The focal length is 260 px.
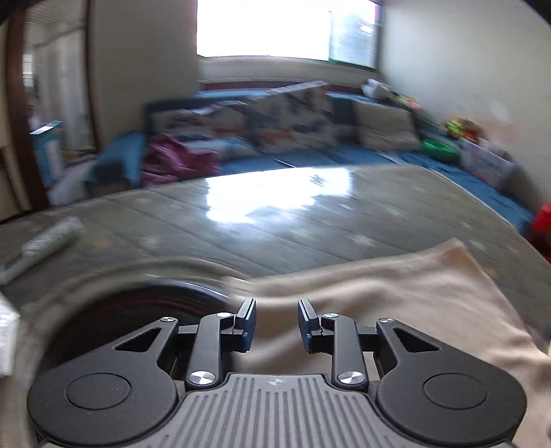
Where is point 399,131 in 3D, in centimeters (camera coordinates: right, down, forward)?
(100.6, -90.5, 178.6)

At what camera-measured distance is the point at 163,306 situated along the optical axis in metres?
0.203

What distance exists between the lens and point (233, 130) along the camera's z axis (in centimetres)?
146.1

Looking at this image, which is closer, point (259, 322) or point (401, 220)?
point (259, 322)

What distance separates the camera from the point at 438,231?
1.012 feet

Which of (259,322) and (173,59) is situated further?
(173,59)

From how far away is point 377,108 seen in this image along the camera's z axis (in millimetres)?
1720

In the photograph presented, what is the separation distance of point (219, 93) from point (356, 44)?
1905mm

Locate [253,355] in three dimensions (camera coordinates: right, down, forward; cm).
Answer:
(-1.6, 7.9, 16.6)

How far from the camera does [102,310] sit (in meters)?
0.191

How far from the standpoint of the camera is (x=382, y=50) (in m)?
2.145

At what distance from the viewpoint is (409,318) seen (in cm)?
19.0

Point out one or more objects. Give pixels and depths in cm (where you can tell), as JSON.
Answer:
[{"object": "red stool", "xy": [542, 220]}, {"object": "dark round inset", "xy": [137, 310], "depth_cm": 19.7}]

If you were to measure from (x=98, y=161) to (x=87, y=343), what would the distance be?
1.018 meters

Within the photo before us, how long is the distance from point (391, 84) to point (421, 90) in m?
0.440

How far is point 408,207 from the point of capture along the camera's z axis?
0.355 metres

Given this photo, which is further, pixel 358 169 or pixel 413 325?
pixel 358 169

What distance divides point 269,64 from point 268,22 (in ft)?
1.649
